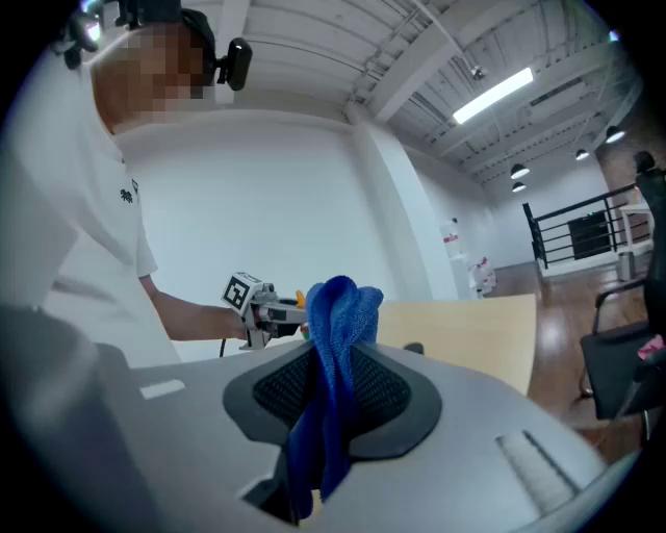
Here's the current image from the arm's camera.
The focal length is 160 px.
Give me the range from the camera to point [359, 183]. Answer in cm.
142.1cm
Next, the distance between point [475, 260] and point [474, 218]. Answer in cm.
124.3cm
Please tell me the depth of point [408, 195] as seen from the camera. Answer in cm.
132.8cm
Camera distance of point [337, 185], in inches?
51.4in
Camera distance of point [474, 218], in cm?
293.7cm
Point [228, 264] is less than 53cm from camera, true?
no
